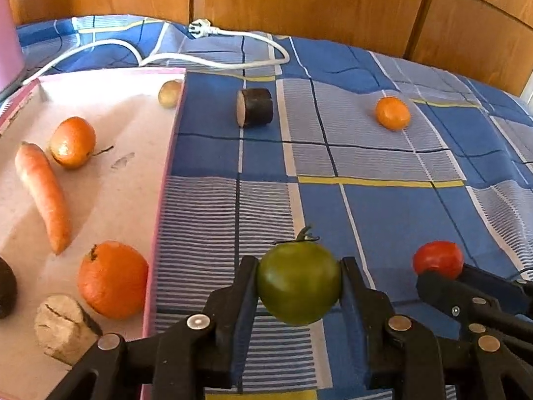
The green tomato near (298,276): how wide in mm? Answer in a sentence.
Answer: From the image, the width of the green tomato near (298,276) is estimated at 32 mm.
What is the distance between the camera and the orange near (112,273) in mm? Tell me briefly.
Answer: The orange near (112,273) sits 114 mm from the camera.
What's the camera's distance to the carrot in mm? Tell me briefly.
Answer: The carrot is at a depth of 151 mm.
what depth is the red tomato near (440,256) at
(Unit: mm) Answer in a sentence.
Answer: From the look of it, the red tomato near (440,256) is 156 mm from the camera.
